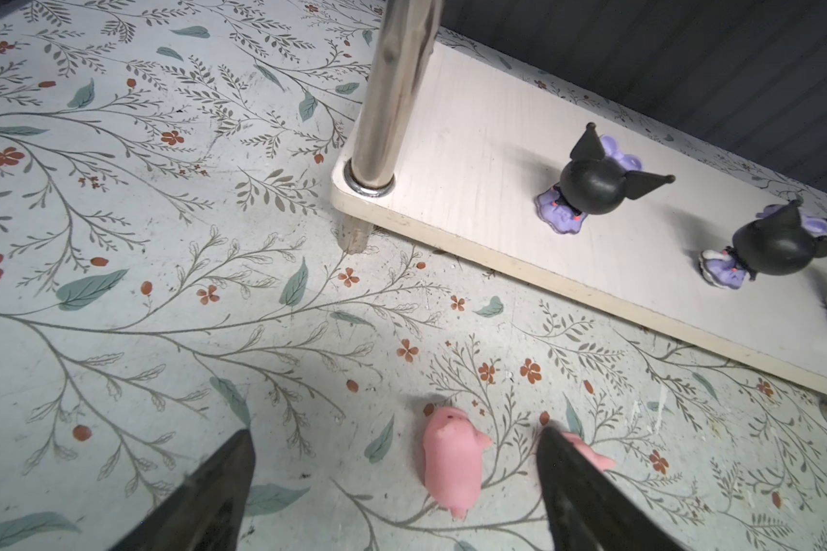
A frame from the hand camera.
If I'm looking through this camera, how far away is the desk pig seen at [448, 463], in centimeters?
That's 16.7 centimeters.

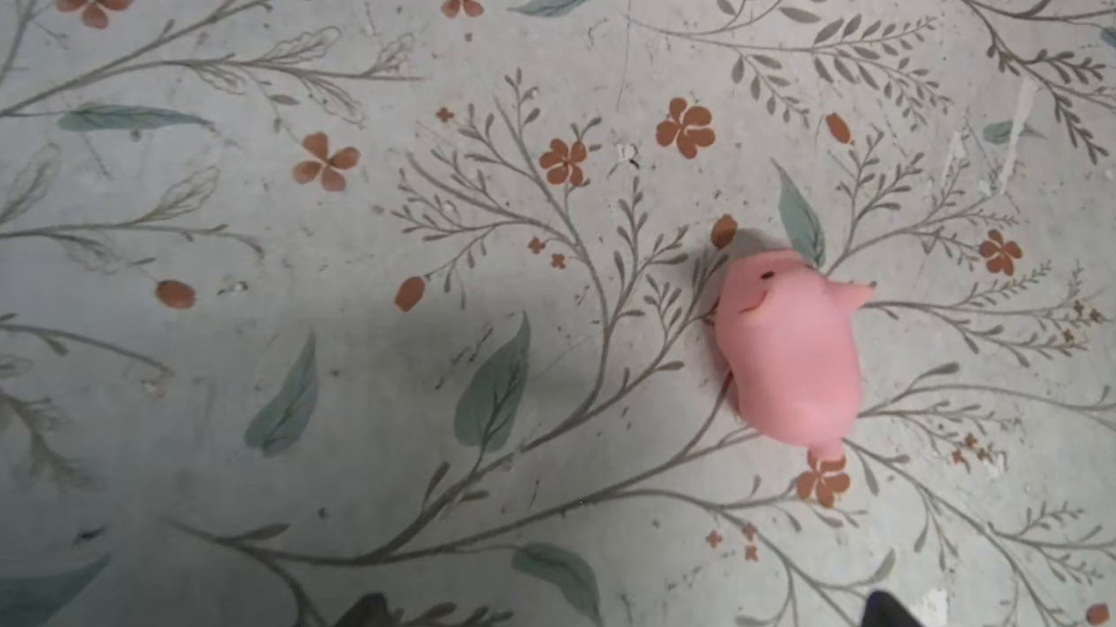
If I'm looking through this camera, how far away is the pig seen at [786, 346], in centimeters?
That's 13.6 centimeters.

